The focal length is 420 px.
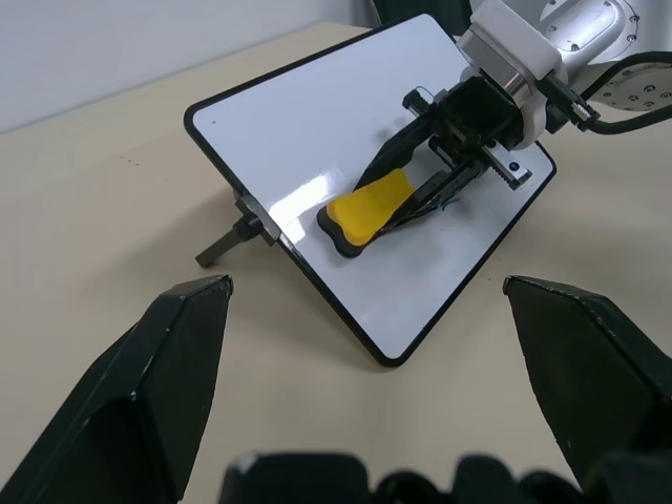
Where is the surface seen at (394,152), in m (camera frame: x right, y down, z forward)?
(0.036, -0.063, 0.252)

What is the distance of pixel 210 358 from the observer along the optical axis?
86 mm

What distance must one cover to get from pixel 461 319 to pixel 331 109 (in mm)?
165

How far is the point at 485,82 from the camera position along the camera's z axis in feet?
0.772

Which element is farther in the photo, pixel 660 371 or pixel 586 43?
pixel 586 43

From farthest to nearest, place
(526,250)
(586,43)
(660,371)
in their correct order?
(526,250) > (586,43) > (660,371)

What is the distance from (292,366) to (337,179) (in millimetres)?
119

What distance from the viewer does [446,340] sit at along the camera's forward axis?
25.3cm

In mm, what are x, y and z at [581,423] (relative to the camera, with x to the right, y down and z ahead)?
(44, 31, 73)

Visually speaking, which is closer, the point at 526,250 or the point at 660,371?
the point at 660,371

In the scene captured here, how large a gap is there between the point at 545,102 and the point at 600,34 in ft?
0.158

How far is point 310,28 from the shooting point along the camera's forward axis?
0.793 m

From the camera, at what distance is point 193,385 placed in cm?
7.6

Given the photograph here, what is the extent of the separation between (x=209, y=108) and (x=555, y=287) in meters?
0.217

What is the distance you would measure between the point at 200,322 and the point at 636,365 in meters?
0.075

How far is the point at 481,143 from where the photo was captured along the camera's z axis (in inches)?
9.56

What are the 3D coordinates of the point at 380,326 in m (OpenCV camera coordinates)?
(0.026, 0.042, 0.242)

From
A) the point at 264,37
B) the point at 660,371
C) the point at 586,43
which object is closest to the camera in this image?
the point at 660,371

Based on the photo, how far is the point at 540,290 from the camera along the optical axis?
0.290 ft

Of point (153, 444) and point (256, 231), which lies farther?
point (256, 231)

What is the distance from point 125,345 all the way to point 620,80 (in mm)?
297

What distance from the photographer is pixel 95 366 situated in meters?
0.062

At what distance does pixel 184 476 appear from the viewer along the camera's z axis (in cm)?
7.1
